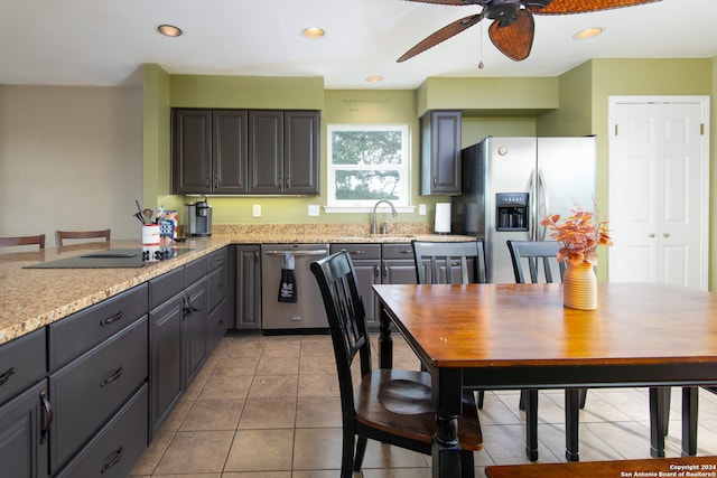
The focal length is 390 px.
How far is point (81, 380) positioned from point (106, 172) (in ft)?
11.7

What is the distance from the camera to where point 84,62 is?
335cm

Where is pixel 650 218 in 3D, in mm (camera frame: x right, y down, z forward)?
(2553, -176, 3379)

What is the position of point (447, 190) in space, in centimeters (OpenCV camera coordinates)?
(89, -48, 385)

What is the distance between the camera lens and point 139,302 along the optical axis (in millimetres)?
1560

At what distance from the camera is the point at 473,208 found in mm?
3609

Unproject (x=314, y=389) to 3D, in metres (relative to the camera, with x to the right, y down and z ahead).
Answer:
(-0.28, 0.94, 2.41)

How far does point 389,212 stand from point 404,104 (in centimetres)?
117

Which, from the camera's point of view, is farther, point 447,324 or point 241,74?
point 241,74

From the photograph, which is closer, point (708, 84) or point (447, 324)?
point (447, 324)

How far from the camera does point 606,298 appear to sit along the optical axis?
5.27 ft

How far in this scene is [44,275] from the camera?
150 cm

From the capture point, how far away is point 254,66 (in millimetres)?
3473

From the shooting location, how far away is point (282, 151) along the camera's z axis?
372cm

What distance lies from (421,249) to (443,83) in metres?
2.39

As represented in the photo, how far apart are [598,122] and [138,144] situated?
14.6 ft

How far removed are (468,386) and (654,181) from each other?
347 cm

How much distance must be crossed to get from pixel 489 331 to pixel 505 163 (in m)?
2.52

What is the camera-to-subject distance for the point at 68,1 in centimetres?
242

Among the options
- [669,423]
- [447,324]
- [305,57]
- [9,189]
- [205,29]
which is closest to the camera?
[447,324]

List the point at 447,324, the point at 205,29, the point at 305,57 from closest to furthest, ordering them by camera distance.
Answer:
the point at 447,324 → the point at 205,29 → the point at 305,57

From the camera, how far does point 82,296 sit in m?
1.16
